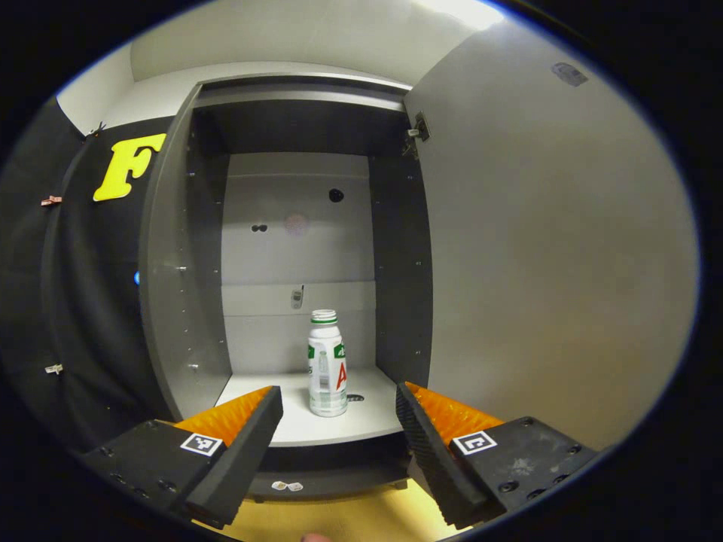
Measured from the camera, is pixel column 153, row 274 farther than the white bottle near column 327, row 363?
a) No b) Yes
a)
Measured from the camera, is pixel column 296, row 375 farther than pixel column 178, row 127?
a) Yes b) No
a)
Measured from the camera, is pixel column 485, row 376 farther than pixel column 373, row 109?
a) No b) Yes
a)
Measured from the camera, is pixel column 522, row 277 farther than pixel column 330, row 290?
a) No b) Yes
a)
